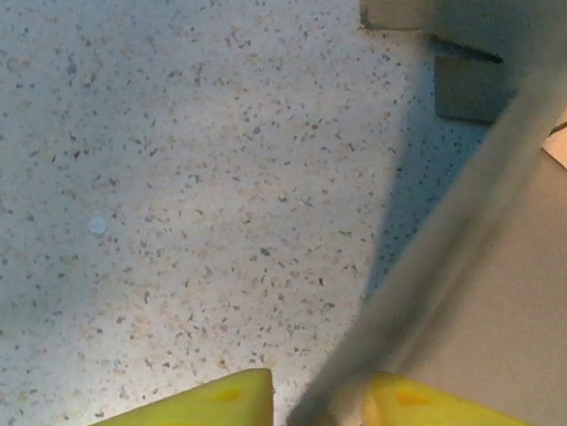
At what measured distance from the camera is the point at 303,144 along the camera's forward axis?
0.785ft

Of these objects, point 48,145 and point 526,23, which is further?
point 526,23

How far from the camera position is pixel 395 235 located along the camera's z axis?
240mm

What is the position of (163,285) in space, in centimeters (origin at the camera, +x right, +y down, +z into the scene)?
(-5.1, 3.1, 21.3)

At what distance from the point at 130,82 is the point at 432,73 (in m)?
0.156

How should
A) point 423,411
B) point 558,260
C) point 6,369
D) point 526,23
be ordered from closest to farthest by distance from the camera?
point 423,411 → point 6,369 → point 558,260 → point 526,23

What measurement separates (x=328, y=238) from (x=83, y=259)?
0.107 m

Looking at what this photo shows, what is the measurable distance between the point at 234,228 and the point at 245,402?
15.1 cm

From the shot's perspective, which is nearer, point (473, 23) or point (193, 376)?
point (193, 376)

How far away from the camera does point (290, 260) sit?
0.743 feet

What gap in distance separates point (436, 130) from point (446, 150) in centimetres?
1.2

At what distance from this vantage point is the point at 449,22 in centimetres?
26.1

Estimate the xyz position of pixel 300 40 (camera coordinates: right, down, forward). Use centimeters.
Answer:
(0.9, -8.7, 25.0)

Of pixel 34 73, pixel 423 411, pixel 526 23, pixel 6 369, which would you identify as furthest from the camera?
pixel 526 23

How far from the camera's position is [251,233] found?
8.86 inches

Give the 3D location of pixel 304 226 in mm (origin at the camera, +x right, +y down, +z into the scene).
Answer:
(10, 6, 231)

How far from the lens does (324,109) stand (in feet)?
0.806

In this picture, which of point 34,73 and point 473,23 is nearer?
point 34,73

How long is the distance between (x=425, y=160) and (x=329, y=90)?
0.062m

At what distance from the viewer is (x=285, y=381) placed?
21.6 cm

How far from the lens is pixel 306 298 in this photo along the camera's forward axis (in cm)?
22.5

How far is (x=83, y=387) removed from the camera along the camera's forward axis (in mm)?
198
